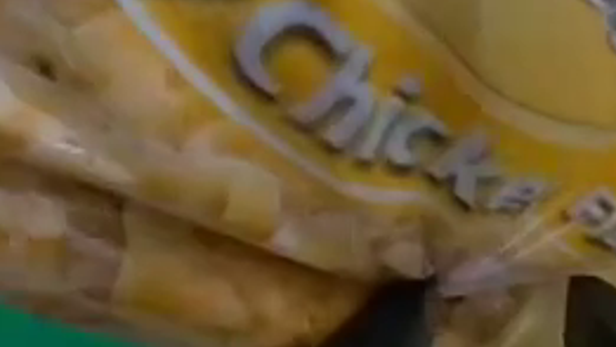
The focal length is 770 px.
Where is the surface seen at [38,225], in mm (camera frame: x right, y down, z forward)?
(-26, 5, 82)

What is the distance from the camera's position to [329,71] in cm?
7.6

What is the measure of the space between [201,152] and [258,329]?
23 millimetres

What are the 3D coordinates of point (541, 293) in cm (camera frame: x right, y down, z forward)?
(3.1, 1.6, 10.0)

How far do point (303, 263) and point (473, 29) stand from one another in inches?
1.38

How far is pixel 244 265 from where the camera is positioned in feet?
0.294

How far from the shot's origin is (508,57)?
73mm

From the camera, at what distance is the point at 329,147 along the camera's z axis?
0.081m

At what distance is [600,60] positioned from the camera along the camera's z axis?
0.238 feet

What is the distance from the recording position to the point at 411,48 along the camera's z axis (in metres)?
0.075

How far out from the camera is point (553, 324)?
4.02 inches

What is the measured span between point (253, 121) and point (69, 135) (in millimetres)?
17

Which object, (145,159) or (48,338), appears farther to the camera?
(48,338)

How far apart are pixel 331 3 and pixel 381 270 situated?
34 mm

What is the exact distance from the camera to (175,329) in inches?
3.52

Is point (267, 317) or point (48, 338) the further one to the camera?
point (48, 338)

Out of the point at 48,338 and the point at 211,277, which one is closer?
the point at 211,277

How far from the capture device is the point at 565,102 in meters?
0.075

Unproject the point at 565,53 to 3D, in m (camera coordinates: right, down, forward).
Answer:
(0.025, -0.012, 0.072)

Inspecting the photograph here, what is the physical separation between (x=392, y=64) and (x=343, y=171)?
13 mm

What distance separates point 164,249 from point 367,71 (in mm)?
30
